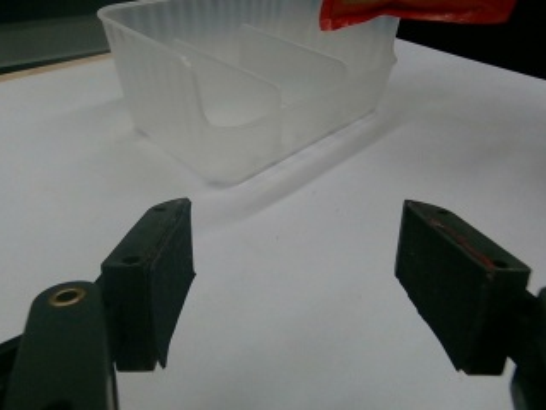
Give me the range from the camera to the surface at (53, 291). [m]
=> 0.067 metres
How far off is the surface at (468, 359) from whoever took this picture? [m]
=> 0.074 metres
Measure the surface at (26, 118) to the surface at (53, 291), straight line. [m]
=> 0.325 metres
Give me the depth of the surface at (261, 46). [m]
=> 0.346 metres
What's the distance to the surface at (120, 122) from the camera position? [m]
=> 0.327 metres
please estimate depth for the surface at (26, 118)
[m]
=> 0.321 metres
